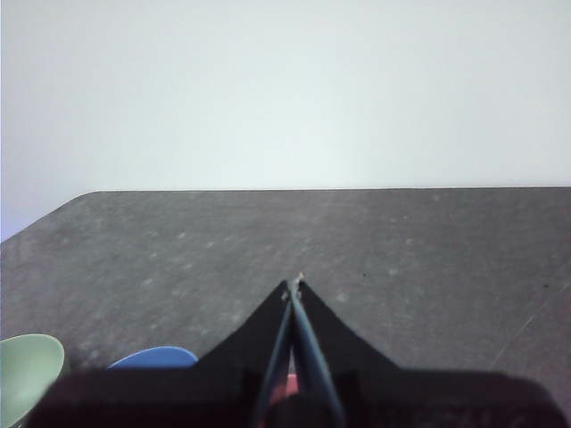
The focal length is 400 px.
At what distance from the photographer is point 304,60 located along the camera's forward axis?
0.742 metres

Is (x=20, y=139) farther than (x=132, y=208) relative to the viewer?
Yes

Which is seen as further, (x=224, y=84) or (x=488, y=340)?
(x=224, y=84)

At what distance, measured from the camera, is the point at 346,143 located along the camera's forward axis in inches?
31.34

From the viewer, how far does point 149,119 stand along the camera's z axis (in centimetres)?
89.5

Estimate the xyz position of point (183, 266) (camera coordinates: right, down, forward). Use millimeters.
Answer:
(-182, 89, 670)

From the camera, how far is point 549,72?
0.646m

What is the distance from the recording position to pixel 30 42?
34.41 inches

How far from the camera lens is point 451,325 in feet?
1.552

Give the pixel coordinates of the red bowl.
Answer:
(290, 384)

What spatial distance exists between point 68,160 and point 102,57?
0.990 ft

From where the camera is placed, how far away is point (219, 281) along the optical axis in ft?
2.027

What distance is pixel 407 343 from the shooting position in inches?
18.09

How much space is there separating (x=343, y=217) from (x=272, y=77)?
0.990ft

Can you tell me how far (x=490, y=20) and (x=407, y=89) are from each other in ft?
0.522

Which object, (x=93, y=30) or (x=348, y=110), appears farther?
(x=93, y=30)

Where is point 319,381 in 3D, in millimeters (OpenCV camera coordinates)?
(6, 36, 85)

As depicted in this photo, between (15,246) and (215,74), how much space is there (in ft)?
1.771
